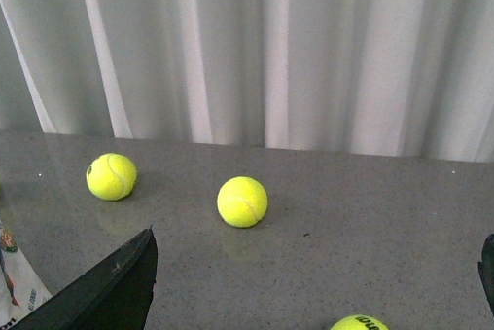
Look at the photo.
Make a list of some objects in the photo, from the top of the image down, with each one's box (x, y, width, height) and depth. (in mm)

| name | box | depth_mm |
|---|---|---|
| yellow tennis ball | [87, 153, 50, 48] | 544 |
| yellow tennis ball | [217, 176, 51, 52] | 501 |

